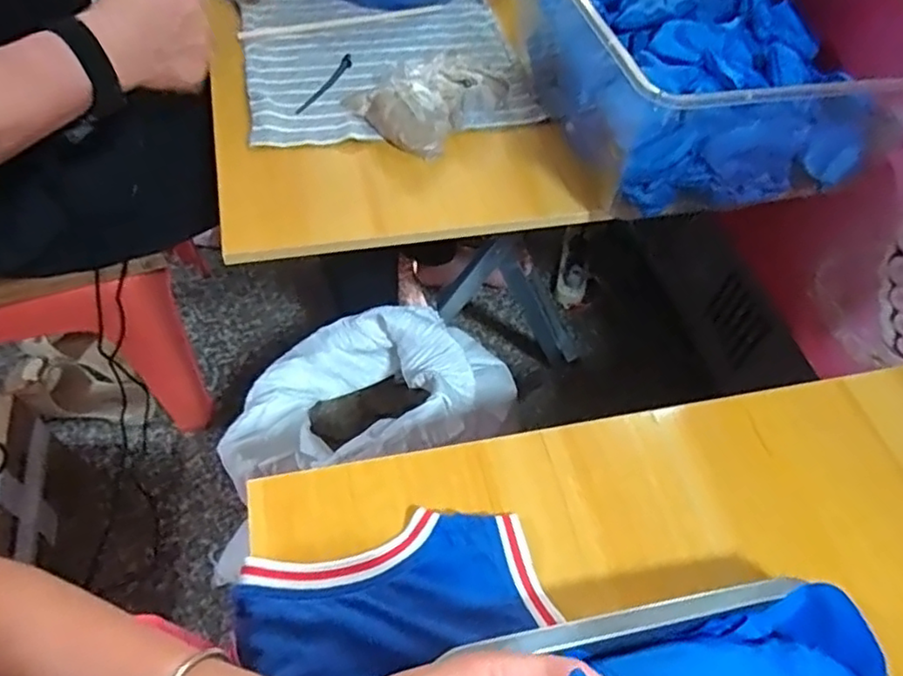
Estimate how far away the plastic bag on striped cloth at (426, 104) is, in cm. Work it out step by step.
Edge pixels: (344, 102), (509, 83)
Physical size ≈ 15.9 cm
Size in the image = √((509 − 344)² + (102 − 83)²) = 166 px
Focal length ≈ 640 px
Distance = focal length × physical size ÷ size in the image = 640 × 15.9 ÷ 166 = 61.3 cm
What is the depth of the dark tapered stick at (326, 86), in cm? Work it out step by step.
Edge pixels: (351, 55), (298, 115)
Physical size ≈ 7.8 cm
Size in the image = √((351 − 298)² + (115 − 55)²) = 80 px
Distance = focal length × physical size ÷ size in the image = 640 × 7.8 ÷ 80 = 62.4 cm
